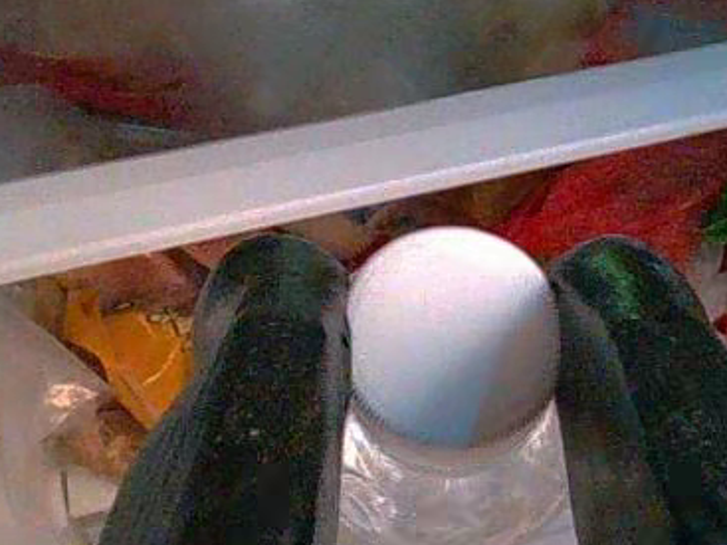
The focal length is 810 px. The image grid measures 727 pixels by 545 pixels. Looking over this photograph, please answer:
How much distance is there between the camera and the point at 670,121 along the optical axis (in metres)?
0.29

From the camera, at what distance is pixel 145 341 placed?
0.39 m

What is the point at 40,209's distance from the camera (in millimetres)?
261

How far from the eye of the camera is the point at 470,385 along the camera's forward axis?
0.09 meters

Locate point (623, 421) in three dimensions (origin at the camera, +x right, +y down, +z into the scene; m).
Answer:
(0.023, 0.013, 0.071)

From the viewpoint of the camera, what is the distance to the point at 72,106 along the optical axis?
36.3 centimetres

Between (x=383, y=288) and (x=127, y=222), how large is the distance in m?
0.18

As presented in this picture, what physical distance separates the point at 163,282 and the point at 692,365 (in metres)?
0.35

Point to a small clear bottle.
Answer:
(452, 421)

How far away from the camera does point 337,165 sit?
0.904ft

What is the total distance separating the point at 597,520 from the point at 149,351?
0.33 meters

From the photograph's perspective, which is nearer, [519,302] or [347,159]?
[519,302]

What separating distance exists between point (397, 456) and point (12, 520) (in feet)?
1.05

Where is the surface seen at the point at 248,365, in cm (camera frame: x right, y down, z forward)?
(-1.0, 0.8, 7.1)

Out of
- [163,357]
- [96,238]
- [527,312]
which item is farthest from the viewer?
[163,357]

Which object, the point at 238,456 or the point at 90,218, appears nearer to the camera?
the point at 238,456

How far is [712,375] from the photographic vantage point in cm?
6.8

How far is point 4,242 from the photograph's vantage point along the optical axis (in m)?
0.25
